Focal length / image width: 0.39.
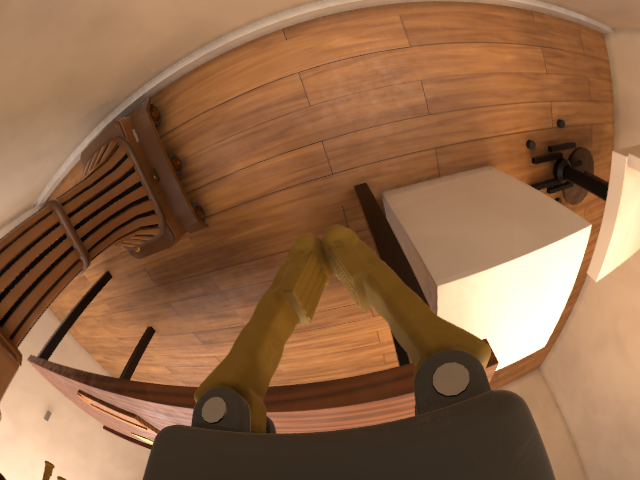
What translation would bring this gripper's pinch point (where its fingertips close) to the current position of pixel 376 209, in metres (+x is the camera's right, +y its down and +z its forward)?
(0.154, -0.091, 0.544)

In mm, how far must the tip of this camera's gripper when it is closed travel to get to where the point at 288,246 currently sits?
917

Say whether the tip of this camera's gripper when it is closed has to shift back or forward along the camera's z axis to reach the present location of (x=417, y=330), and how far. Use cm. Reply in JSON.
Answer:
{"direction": "back", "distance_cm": 7.1}

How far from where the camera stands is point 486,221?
0.55 m

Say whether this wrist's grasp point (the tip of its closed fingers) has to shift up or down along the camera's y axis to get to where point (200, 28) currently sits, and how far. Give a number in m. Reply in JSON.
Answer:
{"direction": "up", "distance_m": 0.585}

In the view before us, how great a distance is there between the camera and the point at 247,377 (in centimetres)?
7.1

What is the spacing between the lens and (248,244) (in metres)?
1.04

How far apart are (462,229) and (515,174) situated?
64.8cm

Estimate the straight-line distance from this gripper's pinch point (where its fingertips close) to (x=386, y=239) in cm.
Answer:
42.8

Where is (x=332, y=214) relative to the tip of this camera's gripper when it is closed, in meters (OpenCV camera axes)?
(0.045, -0.105, 0.833)

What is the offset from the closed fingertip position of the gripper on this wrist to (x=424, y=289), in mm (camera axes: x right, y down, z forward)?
(254, 116, 433)

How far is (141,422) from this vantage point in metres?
0.36

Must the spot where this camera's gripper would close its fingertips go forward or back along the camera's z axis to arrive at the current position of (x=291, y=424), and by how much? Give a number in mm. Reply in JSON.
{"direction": "forward", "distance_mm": 134}

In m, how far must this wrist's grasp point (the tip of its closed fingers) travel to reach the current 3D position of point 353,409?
0.22

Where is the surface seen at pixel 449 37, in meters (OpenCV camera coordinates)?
(0.469, -0.734, 0.603)

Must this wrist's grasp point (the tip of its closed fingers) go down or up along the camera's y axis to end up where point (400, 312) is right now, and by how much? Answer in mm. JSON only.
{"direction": "down", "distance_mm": 17}

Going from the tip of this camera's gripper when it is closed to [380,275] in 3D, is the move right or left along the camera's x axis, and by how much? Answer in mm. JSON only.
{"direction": "right", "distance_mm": 19}

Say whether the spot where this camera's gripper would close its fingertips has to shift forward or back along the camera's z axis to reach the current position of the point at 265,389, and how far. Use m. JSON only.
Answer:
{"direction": "back", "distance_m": 0.058}

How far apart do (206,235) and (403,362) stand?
3.083 ft

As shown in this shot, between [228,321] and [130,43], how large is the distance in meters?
1.34
